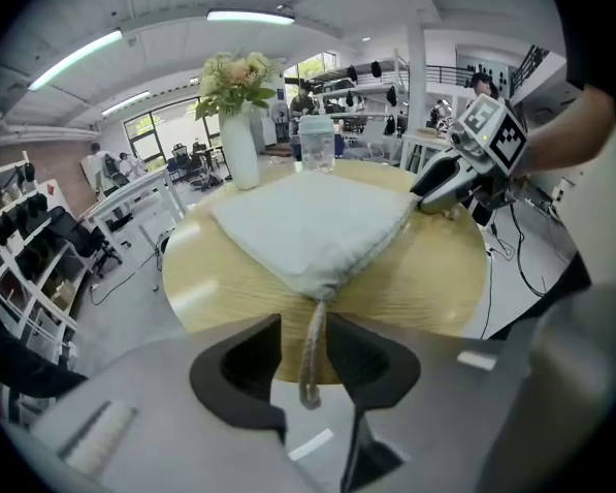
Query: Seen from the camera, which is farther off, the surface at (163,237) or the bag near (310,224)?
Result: That would be the surface at (163,237).
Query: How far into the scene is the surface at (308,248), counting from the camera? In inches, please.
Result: I'd say 6 in.
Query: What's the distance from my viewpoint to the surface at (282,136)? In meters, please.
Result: Depth: 5.21 m.
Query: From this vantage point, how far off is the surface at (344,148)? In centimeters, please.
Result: I'd say 239 cm.
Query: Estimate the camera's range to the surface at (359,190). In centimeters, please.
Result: The surface at (359,190) sits about 24 cm away.
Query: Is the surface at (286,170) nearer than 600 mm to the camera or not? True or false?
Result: True
